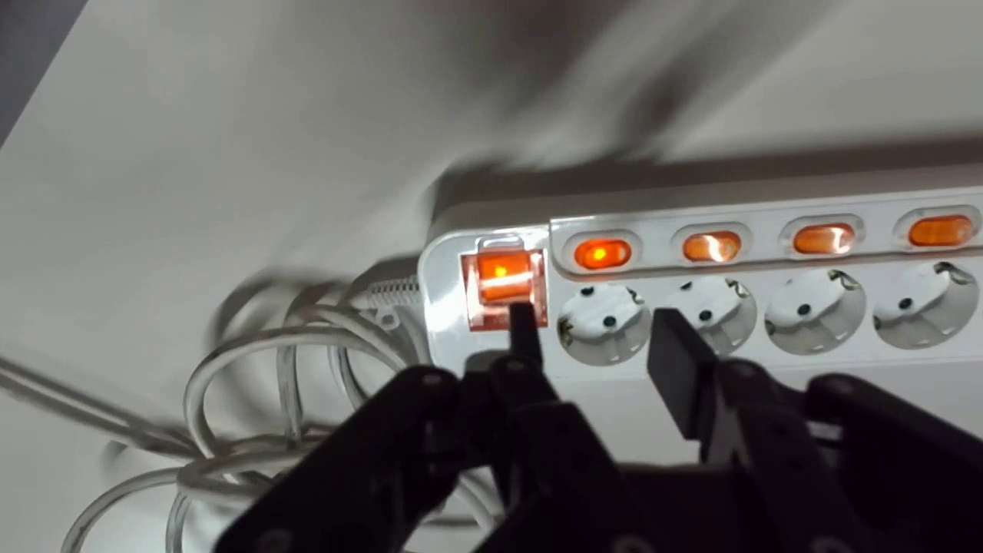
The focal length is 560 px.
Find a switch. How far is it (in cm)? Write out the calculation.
Location: (604, 253)
Endpoints: (574, 254), (631, 254)
Apparent span = 631 − 574 = 57 px
Real span ≈ 2.3 cm
Distance from the camera = focal length × real span / apparent span = 560 × 2.3 / 57 = 22.6 cm
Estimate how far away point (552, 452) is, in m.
0.091
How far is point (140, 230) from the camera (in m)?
0.268
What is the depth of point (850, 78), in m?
0.226
